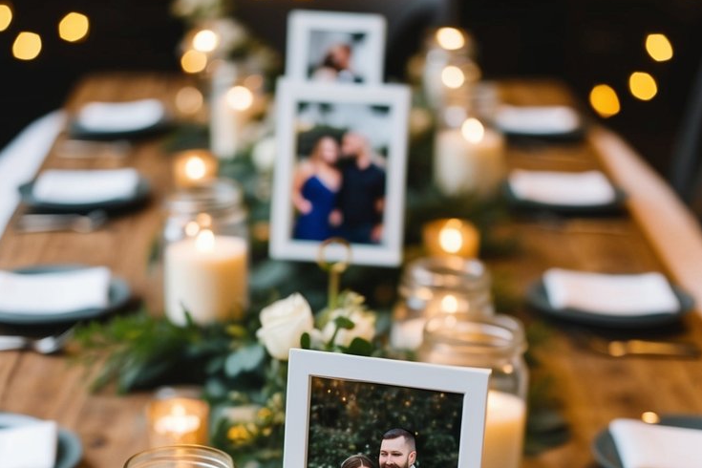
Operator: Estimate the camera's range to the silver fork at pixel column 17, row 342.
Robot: around 185.3 cm
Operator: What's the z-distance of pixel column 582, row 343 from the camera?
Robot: around 194.9 cm
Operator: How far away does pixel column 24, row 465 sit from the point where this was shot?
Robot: around 152.9 cm
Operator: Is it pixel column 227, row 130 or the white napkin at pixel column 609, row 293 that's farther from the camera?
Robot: pixel column 227, row 130
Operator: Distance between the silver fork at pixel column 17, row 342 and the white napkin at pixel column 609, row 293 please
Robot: around 62.0 cm
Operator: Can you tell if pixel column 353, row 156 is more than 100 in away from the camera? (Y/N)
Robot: N
